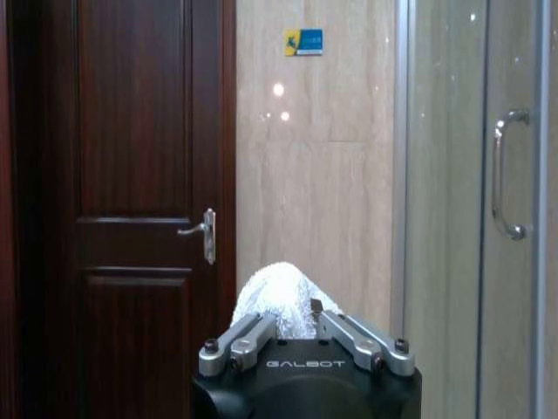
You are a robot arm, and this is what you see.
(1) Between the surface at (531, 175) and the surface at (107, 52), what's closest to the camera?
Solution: The surface at (531, 175).
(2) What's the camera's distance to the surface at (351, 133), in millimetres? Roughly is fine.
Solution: 904 mm.
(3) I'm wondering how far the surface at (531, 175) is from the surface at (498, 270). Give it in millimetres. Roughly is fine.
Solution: 129 mm.
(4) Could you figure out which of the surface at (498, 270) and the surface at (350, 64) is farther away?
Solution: The surface at (350, 64).
